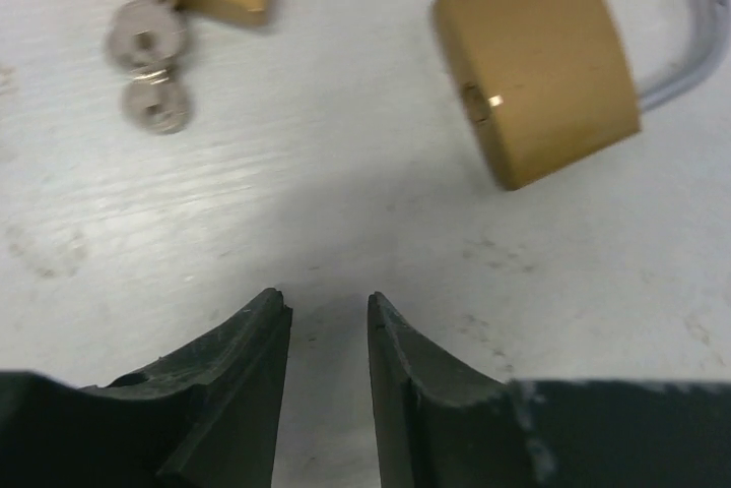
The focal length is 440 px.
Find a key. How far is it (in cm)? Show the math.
Position in the image: (148, 36)
Endpoints: (108, 36), (187, 36)
Span in the image = 187 − 108 = 79 px
Physical span ≈ 2.3 cm
Distance = focal length × physical span ÷ span in the image = 440 × 2.3 ÷ 79 = 12.8 cm
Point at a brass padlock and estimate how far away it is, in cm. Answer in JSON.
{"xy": [533, 51], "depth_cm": 13.1}
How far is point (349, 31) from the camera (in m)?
0.147
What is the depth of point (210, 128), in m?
0.145
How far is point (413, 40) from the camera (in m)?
0.149
